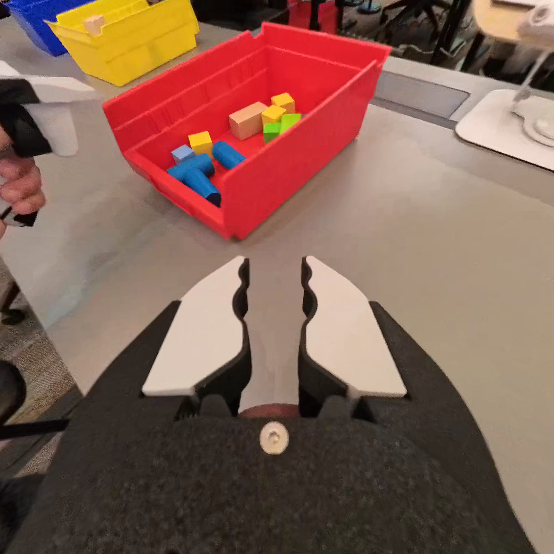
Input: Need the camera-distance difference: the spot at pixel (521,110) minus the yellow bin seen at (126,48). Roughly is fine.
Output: About -192 mm.
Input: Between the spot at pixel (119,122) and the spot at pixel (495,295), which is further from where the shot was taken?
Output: My answer is the spot at pixel (119,122).
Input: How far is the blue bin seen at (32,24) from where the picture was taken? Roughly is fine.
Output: Somewhere near 633 mm.
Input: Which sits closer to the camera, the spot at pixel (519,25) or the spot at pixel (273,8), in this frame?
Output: The nearer one is the spot at pixel (519,25).
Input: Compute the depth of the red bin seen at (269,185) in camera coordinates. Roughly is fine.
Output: It's about 252 mm away.
